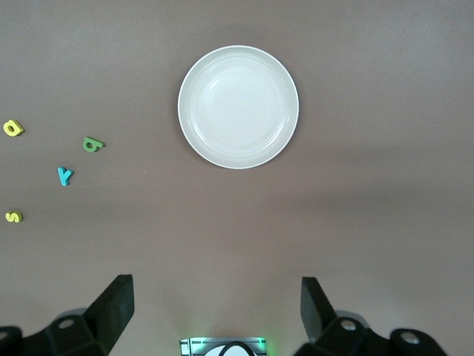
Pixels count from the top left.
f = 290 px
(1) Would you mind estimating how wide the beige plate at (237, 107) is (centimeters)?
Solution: Roughly 19.8 centimeters
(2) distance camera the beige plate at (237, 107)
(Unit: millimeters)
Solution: Roughly 488 millimeters
